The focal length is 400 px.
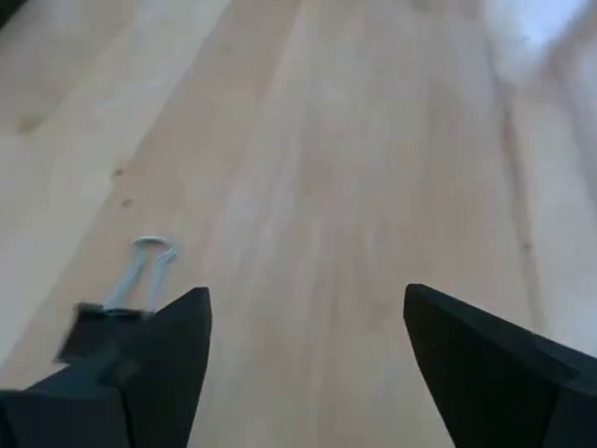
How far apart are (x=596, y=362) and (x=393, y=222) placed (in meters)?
0.128

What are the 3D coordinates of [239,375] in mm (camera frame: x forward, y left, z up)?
(138, 21, -52)

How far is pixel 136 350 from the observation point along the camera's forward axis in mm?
67

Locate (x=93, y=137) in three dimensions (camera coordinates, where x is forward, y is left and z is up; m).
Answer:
(0.183, 0.096, 0.041)

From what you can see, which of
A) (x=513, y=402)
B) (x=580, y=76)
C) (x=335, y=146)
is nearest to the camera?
(x=513, y=402)

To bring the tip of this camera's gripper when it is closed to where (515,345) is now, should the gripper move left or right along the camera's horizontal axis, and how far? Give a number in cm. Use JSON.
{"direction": "right", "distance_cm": 3.5}

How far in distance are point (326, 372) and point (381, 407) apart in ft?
0.072

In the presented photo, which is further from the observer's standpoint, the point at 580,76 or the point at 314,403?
the point at 580,76

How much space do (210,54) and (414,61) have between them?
13.6 cm

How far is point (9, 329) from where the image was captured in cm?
12.9

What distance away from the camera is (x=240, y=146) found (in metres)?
0.199

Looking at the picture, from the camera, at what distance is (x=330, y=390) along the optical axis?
0.142m

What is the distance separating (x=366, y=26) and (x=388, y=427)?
260 mm

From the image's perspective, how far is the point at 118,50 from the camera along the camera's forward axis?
0.221 m

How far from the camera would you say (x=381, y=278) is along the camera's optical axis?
17.3 centimetres

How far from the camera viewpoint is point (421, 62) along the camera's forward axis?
27.8 centimetres

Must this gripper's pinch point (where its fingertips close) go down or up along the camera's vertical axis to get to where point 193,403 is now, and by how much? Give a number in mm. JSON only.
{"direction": "down", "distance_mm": 20}

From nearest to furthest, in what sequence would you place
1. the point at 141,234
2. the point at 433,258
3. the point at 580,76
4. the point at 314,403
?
the point at 314,403 → the point at 141,234 → the point at 433,258 → the point at 580,76

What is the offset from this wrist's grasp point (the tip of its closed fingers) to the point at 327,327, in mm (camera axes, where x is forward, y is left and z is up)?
(45, -9, -20)

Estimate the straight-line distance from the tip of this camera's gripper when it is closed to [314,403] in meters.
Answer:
0.051

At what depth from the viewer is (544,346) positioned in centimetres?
7.1

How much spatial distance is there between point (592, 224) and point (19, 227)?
27.2cm

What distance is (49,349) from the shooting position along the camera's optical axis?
0.420ft

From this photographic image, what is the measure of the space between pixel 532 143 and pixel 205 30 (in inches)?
8.30

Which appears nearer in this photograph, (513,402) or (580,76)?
(513,402)

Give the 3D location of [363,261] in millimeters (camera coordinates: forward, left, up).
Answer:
(176, -28, -16)

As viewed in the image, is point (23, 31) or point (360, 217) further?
point (23, 31)
